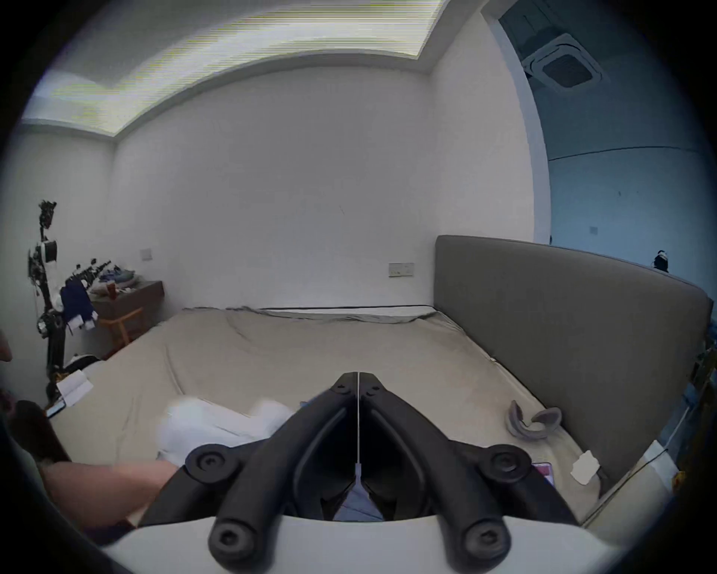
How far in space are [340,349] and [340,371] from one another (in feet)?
0.549

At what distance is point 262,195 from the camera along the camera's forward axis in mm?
1257

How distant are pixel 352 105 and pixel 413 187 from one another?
734mm

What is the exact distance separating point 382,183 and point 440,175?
414mm

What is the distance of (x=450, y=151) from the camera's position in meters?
1.156

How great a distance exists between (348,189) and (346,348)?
975 millimetres

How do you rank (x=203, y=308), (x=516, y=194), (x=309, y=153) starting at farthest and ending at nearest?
1. (x=203, y=308)
2. (x=309, y=153)
3. (x=516, y=194)

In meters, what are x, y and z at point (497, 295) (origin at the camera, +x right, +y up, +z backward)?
(0.569, -0.032, -0.746)

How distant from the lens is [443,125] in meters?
1.137

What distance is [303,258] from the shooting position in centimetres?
138.8

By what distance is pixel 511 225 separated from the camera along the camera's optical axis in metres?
0.728

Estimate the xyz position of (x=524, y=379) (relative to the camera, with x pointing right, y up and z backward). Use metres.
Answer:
(0.590, -0.325, -0.554)

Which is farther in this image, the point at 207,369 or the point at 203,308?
the point at 203,308

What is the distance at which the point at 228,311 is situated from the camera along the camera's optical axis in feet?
4.560

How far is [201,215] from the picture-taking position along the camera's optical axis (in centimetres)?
124.9

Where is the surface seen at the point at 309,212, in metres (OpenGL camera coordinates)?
(-0.320, 0.493, -1.310)

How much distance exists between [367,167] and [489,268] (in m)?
0.968

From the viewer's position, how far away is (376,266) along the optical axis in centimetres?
143.2

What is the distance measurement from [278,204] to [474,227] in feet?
4.017

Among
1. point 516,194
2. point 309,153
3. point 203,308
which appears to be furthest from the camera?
point 203,308

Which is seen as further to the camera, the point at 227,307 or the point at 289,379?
the point at 227,307

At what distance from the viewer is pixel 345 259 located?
1407 millimetres

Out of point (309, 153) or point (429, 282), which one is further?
point (429, 282)
